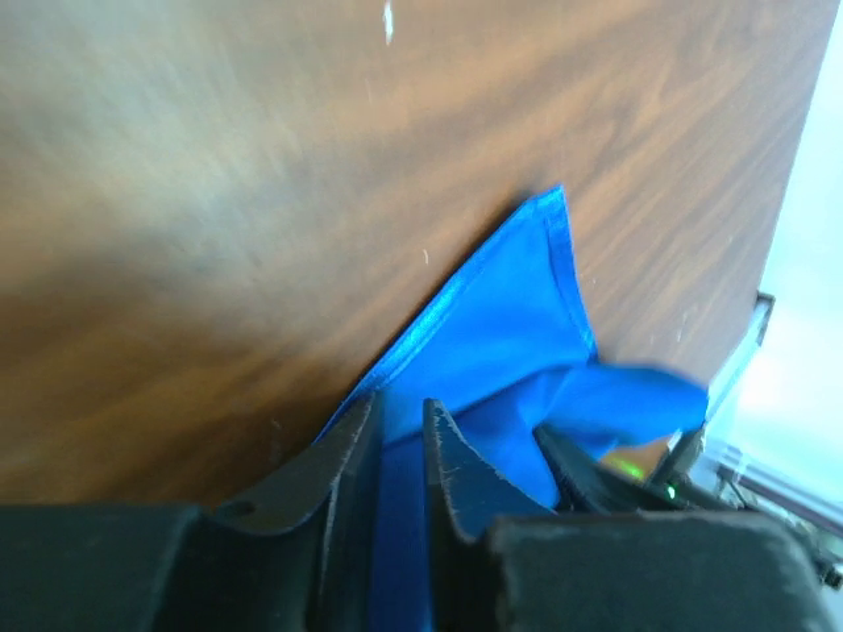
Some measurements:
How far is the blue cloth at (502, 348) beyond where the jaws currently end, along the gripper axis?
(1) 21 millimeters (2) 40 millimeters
(2) 40 millimeters
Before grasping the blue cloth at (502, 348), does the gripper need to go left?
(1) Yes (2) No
(2) No
